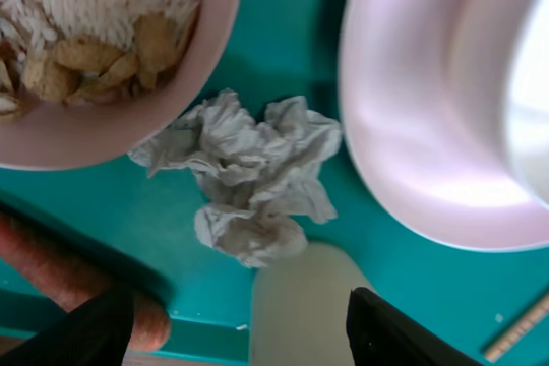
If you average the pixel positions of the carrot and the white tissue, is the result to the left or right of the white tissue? Left
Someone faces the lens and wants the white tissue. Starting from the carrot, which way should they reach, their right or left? Left
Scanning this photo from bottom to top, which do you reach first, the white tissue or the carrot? The carrot
